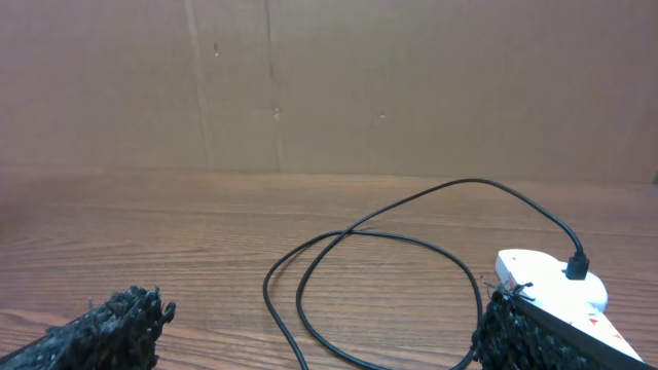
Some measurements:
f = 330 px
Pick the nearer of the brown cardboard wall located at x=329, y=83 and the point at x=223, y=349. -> point at x=223, y=349
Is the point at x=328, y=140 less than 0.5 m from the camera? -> no
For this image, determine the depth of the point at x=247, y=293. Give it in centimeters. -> 36
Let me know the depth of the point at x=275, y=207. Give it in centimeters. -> 53
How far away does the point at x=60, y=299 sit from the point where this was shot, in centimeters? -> 36
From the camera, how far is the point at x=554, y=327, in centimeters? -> 7
